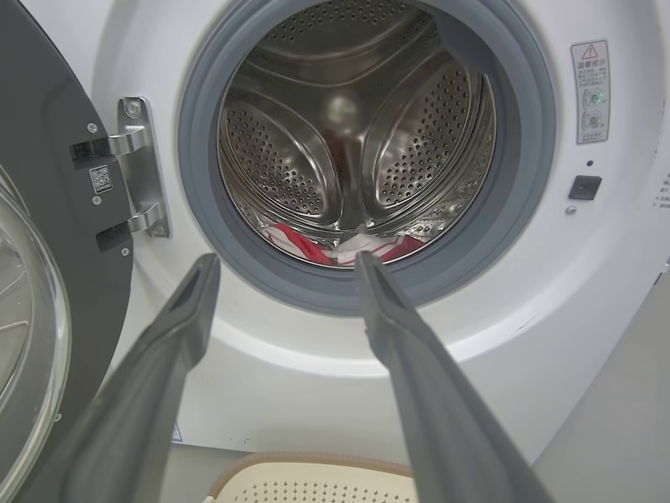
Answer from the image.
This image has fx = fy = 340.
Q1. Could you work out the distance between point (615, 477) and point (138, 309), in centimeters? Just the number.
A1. 77.4

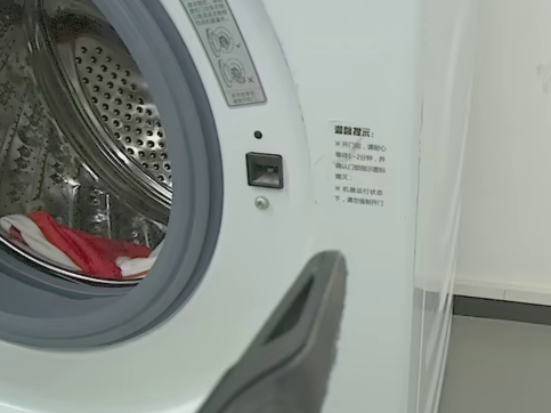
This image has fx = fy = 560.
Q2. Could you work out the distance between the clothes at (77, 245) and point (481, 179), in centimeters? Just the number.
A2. 59.2

